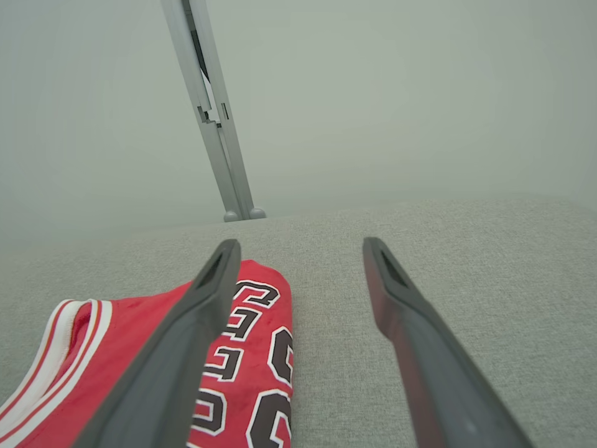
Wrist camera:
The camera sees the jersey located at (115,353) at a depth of 22.9 centimeters.
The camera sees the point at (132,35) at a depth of 59.8 centimeters.
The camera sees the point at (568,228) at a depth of 36.3 centimeters.
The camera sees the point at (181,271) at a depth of 36.7 centimeters.
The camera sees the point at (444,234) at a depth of 37.3 centimeters.
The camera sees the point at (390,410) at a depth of 20.8 centimeters.
